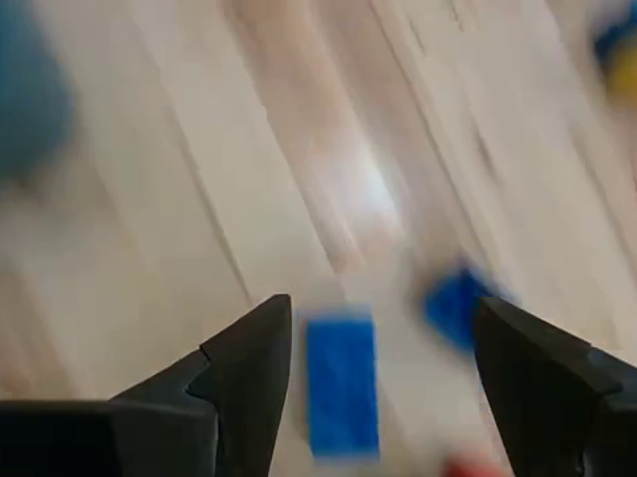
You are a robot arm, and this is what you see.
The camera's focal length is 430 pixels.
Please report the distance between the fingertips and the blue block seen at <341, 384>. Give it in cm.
approximately 10.1 centimetres

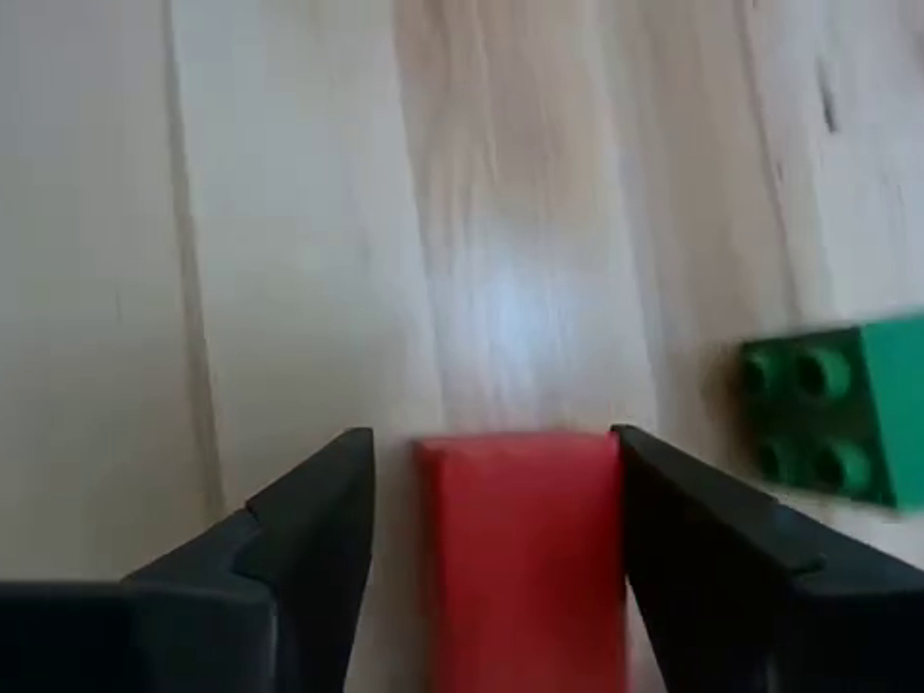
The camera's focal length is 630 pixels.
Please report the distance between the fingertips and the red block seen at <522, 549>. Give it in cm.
approximately 2.2 centimetres

